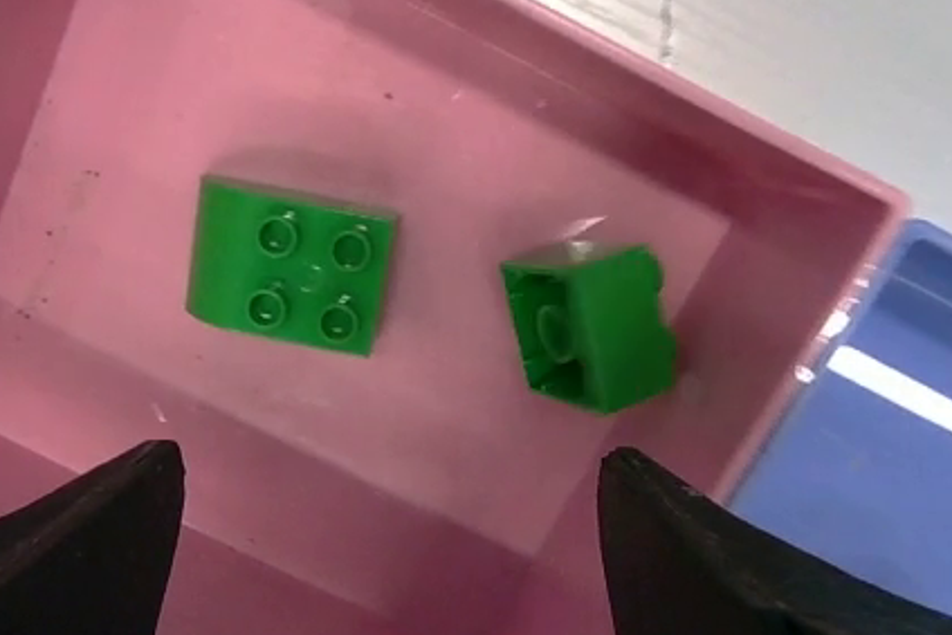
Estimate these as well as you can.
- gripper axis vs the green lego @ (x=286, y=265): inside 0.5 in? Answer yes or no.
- no
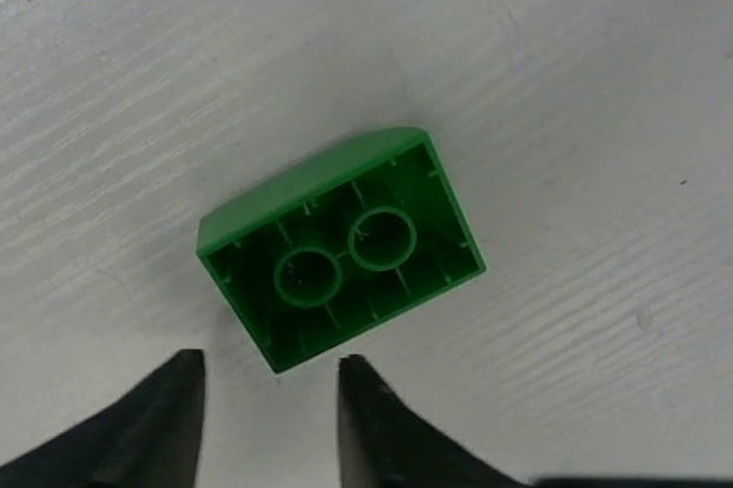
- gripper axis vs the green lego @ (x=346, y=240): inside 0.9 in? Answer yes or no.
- no
